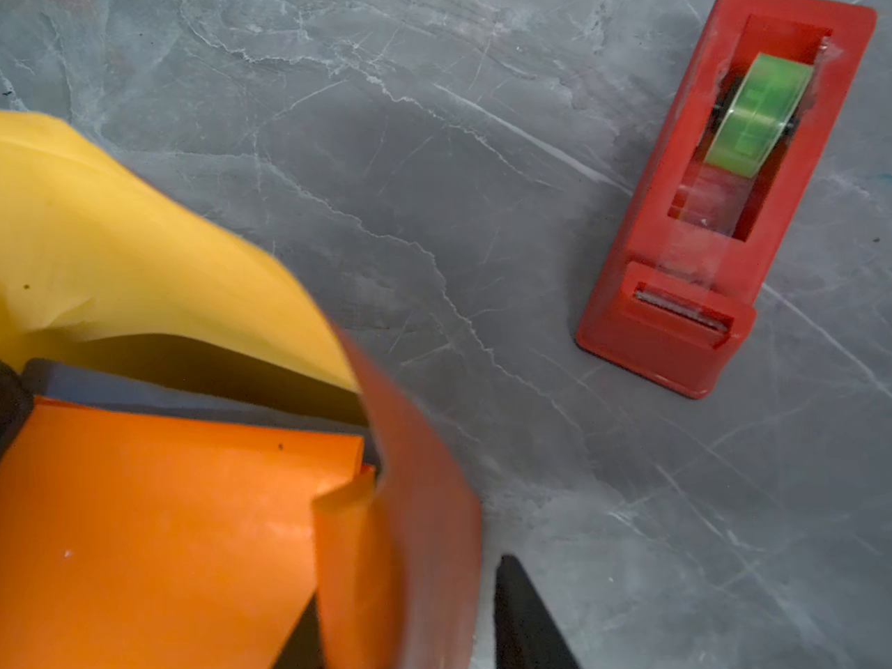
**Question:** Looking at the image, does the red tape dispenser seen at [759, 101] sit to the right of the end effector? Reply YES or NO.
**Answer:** YES

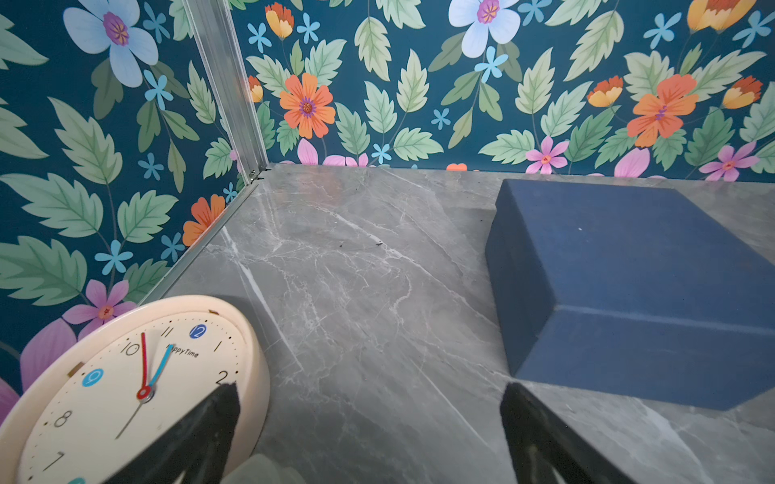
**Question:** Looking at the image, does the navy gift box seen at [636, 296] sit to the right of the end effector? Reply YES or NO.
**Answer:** YES

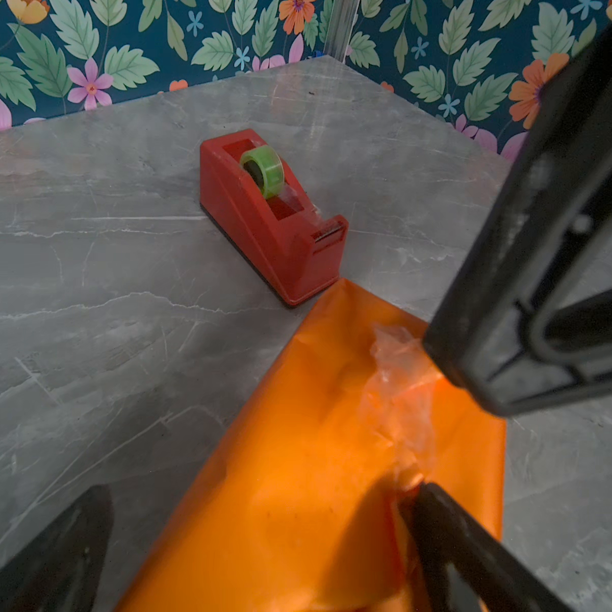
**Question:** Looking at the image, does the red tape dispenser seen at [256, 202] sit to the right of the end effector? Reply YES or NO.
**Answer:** NO

